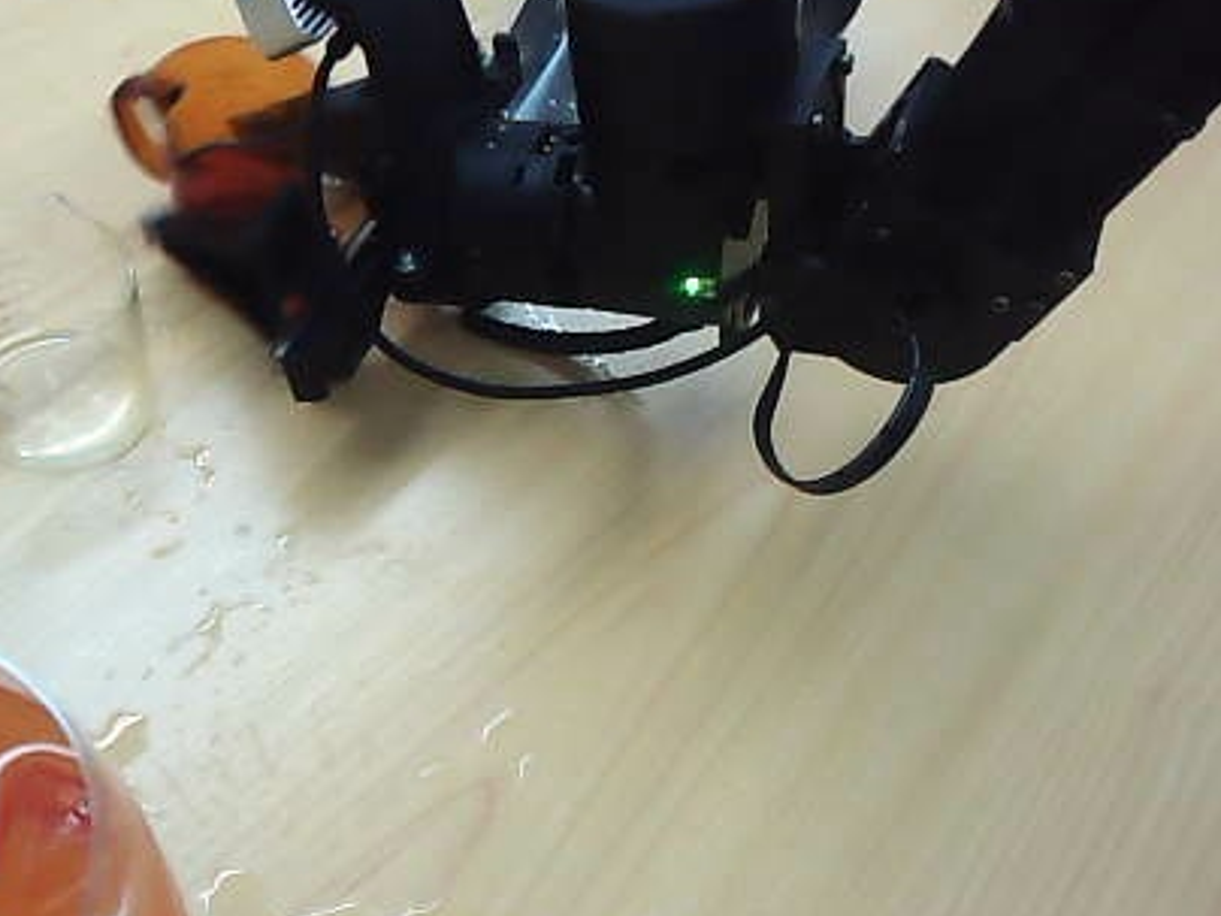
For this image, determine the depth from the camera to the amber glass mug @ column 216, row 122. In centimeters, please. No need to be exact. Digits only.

44

